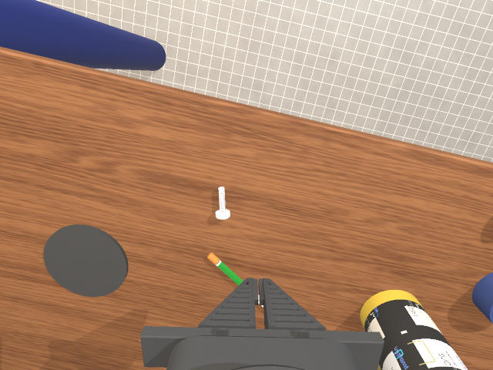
Is the coaster seen at (85, 260) inside 0.1 meters of the manipulator's finger tips? True or false?
False.
how far to strafe and how far to raise or lower to aim at point (399, 174)
Right by 0.136 meters; up by 0.026 meters.
Tell the distance of the fingers tips to the bolt seen at (222, 210).
Around 0.120 meters.
Relative to my fingertips, how far to the side is the pencil seen at (226, 270)?
Left by 0.028 meters.
Are my finger tips less than 0.11 meters off from point (140, 354)? True or false?
False.
which way to nudge the arm for point (234, 132), left or right
Left.
How far ahead along the tool axis is the pencil seen at (226, 270) from the TCP?
Around 0.118 meters.
How far forward along the approach axis does point (399, 174) sit relative to the gripper's fingertips?
Around 0.121 meters.
